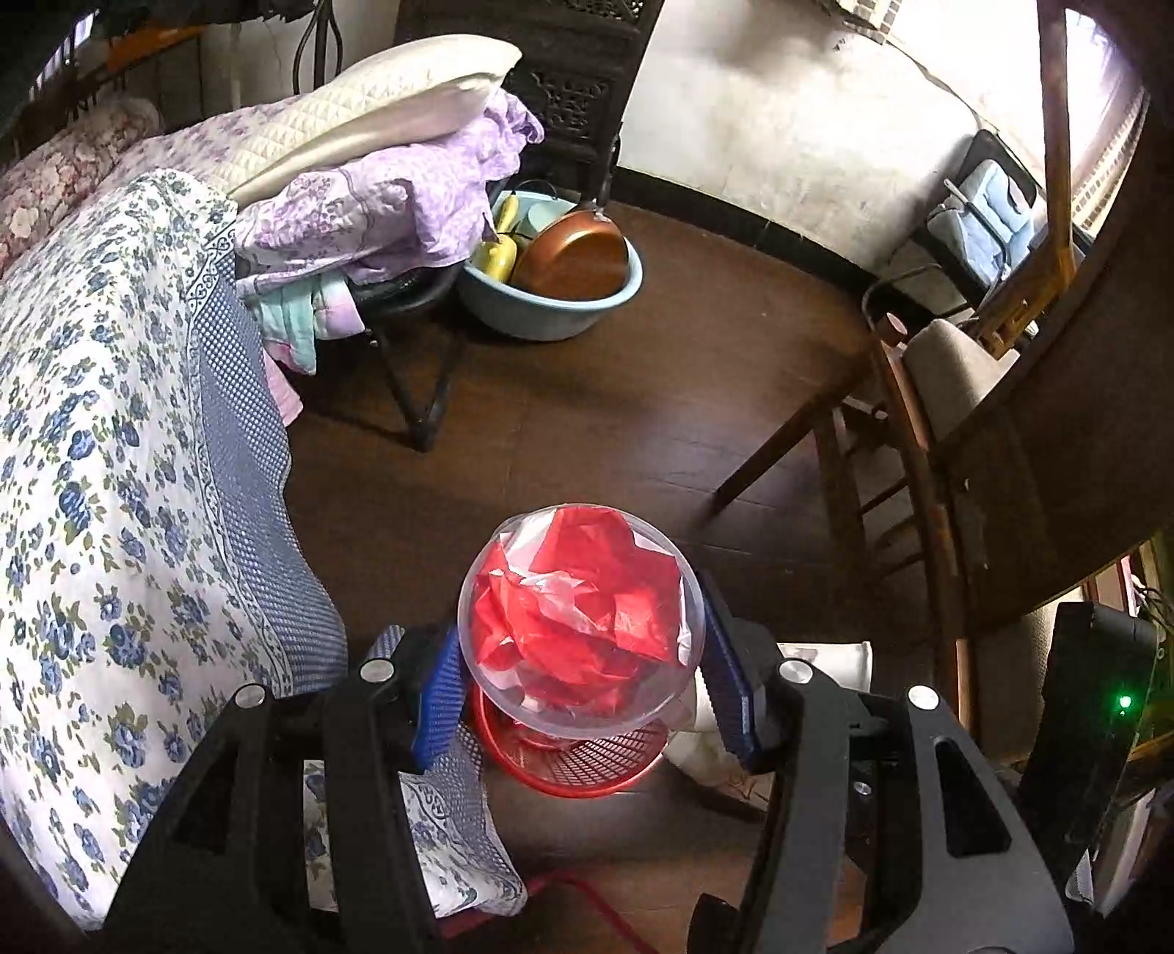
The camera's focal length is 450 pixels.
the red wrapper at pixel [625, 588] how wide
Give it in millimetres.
49 mm
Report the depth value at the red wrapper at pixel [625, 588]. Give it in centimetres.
11 cm
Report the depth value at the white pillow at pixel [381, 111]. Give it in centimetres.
29 cm
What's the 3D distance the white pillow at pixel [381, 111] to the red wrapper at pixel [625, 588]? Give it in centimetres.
46 cm
